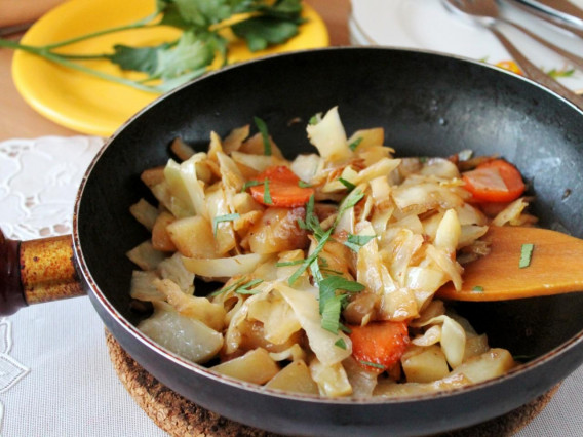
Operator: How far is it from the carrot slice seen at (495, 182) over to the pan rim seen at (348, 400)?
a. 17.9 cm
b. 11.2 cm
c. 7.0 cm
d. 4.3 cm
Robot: a
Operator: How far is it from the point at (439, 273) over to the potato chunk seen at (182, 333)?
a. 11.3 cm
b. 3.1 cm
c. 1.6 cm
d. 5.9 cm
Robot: a
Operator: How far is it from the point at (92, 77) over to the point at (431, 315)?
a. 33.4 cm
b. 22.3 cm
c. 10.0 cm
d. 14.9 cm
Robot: a
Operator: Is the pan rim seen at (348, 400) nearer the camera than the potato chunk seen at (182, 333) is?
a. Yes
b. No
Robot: a
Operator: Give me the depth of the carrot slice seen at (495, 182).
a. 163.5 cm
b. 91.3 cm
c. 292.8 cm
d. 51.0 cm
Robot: d
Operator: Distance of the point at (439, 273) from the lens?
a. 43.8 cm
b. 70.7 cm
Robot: a
